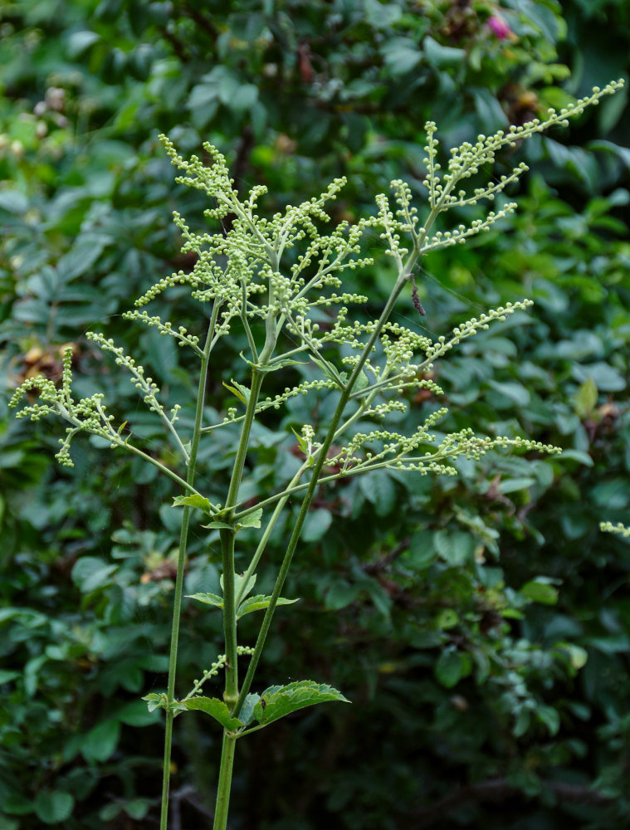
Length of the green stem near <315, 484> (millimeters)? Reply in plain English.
I'd guess 329 mm.

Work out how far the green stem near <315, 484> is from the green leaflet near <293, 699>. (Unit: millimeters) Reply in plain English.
Close to 157 mm.

